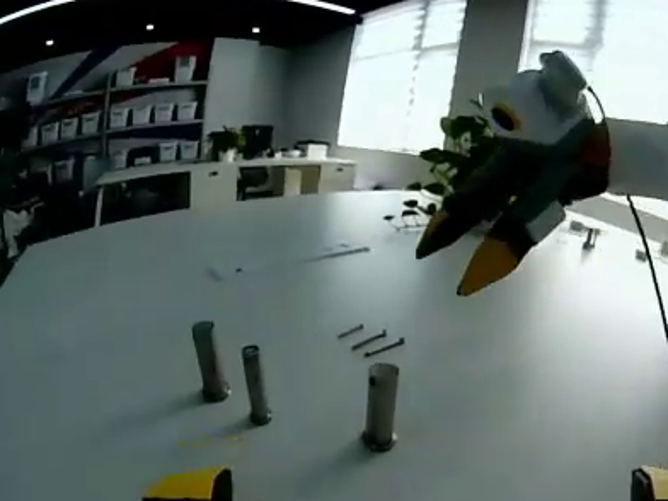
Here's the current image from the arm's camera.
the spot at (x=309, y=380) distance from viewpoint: 30cm.
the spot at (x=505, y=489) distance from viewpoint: 18cm.
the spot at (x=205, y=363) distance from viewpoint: 26cm.
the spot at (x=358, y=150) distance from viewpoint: 414cm.
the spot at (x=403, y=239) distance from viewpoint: 77cm.
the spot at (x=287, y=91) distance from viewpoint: 567cm.
